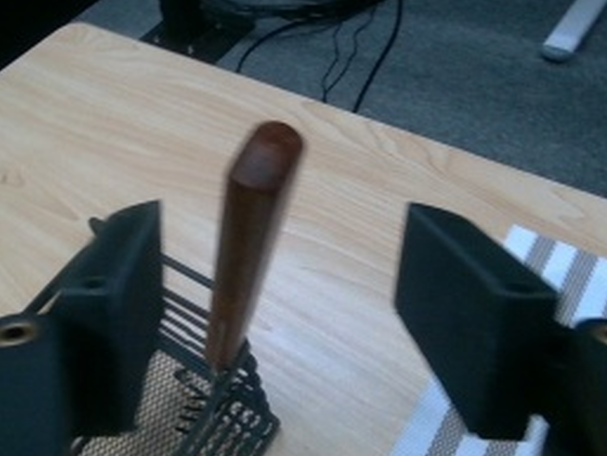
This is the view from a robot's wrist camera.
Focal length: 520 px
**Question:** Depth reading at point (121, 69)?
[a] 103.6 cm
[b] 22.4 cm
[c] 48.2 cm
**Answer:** [c] 48.2 cm

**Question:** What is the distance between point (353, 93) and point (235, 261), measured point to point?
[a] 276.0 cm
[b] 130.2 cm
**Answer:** [b] 130.2 cm

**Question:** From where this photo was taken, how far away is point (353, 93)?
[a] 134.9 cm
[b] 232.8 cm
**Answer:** [a] 134.9 cm

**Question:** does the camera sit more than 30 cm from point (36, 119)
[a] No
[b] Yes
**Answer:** [b] Yes

